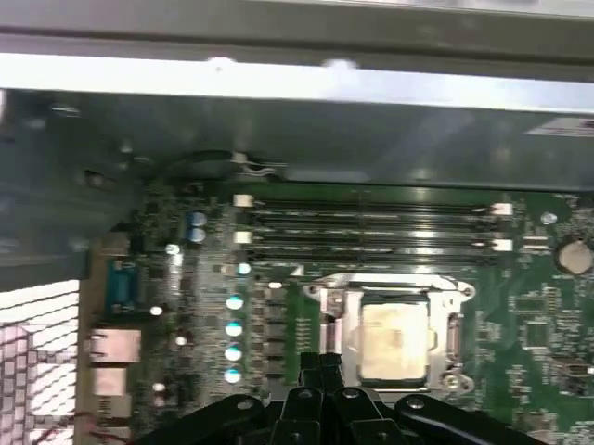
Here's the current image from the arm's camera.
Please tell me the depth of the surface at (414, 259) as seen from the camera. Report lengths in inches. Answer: 8.7 in
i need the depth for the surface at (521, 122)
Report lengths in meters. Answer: 0.111 m
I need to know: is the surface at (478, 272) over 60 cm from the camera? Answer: no
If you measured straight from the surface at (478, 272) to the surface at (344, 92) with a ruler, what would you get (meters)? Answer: 0.191 m
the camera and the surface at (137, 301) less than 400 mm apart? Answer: yes
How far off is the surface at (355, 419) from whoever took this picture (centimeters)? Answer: 9.6 cm
